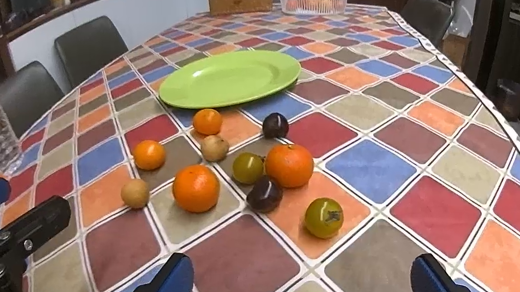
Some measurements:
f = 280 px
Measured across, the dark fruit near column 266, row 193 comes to 2.3cm.
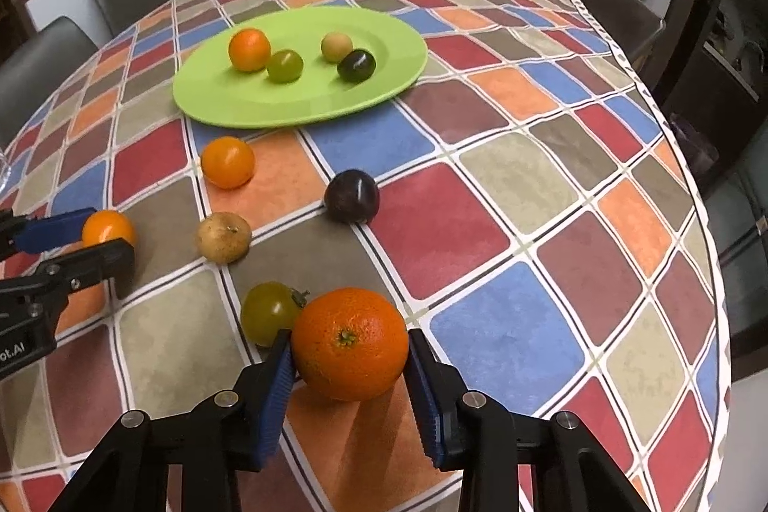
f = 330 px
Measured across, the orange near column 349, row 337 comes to 3.9cm.
